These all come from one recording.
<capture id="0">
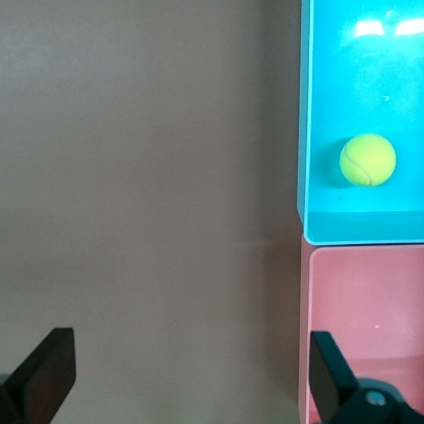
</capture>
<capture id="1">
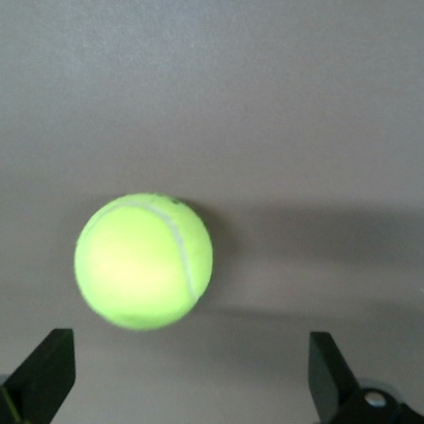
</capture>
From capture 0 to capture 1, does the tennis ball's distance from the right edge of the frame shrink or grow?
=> Grow
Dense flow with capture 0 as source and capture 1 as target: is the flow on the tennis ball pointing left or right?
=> Left
